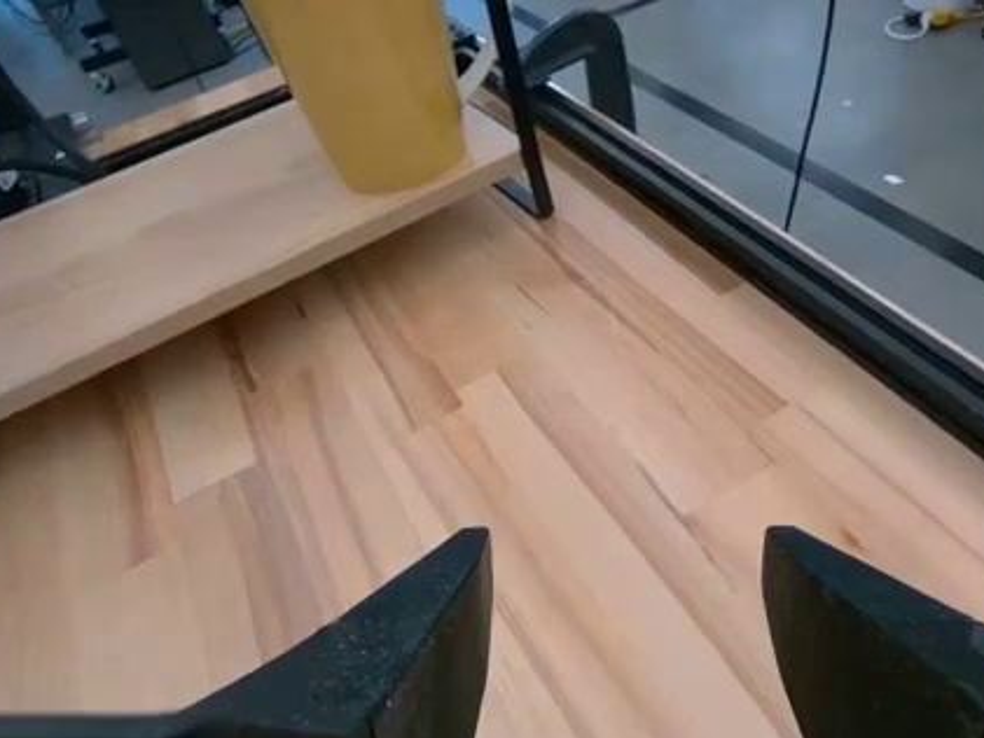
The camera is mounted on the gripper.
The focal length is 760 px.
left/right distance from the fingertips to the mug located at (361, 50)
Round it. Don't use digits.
Left by four inches.

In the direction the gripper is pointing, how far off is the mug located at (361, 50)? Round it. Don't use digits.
Twelve inches.

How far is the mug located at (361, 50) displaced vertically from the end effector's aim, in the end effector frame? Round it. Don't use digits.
Up by four inches.

